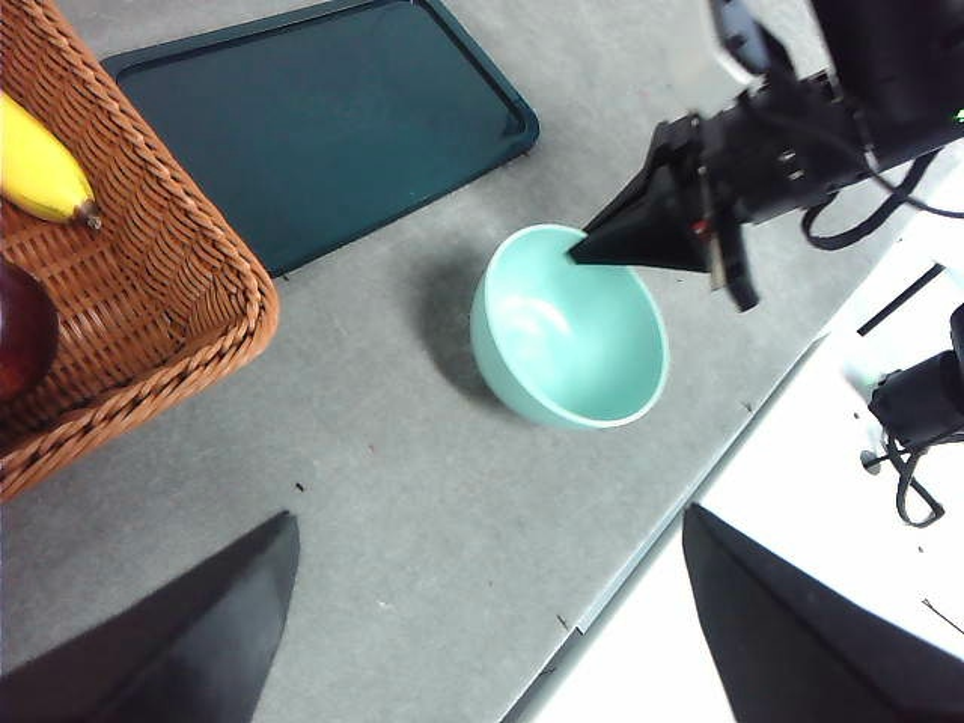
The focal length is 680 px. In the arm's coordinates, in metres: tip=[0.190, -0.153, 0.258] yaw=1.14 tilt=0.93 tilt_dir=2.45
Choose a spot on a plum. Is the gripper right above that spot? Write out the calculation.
Plum: pixel (26, 332)
Where the gripper would land: (325, 672)
Gap right in the image ≈ -0.142 m
Gap up in the image ≈ 0.113 m
Image right, in the arm's axes = (cos(yaw), sin(yaw)) = (cos(1.14), sin(1.14)) = (0.418, 0.909)
Image up, in the arm's axes = (-sin(yaw), cos(yaw)) = (-0.909, 0.418)
Move = gap right * image right + gap up * image up = -0.142 * (0.418, 0.909) + 0.113 * (-0.909, 0.418) = (-0.162, -0.082) m
Goal = tip + move = (0.190, -0.153) + (-0.162, -0.082) = (0.028, -0.235) m
Distance to move = sqrt((-0.162)^2 + (-0.082)^2) = 0.182 m
Lined up (within 0.02 m)? 0.182 >= 0.02, so no
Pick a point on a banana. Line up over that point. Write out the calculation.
Banana: pixel (44, 164)
Where the gripper would land: (325, 672)
Gap right in the image ≈ -0.160 m
Gap up in the image ≈ 0.200 m
Image right, in the arm's axes = (cos(yaw), sin(yaw)) = (cos(1.14), sin(1.14)) = (0.418, 0.909)
Image up, in the arm's axes = (-sin(yaw), cos(yaw)) = (-0.909, 0.418)
Move = gap right * image right + gap up * image up = -0.160 * (0.418, 0.909) + 0.200 * (-0.909, 0.418) = (-0.249, -0.062) m
Goal = tip + move = (0.190, -0.153) + (-0.249, -0.062) = (-0.059, -0.215) m
Distance to move = sqrt((-0.249)^2 + (-0.062)^2) = 0.257 m
Lined up to begin with (within 0.02 m)? 0.257 >= 0.02, so no
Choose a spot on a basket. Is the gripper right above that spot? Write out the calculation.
Basket: pixel (149, 317)
Where the gripper would land: (325, 672)
Gap right in the image ≈ -0.110 m
Gap up in the image ≈ 0.158 m
Image right, in the arm's axes = (cos(yaw), sin(yaw)) = (cos(1.14), sin(1.14)) = (0.418, 0.909)
Image up, in the arm's axes = (-sin(yaw), cos(yaw)) = (-0.909, 0.418)
Move = gap right * image right + gap up * image up = -0.110 * (0.418, 0.909) + 0.158 * (-0.909, 0.418) = (-0.190, -0.034) m
Goal = tip + move = (0.190, -0.153) + (-0.190, -0.034) = (0.000, -0.187) m
Distance to move = sqrt((-0.190)^2 + (-0.034)^2) = 0.193 m
Lined up (within 0.02 m)? 0.193 >= 0.02, so no
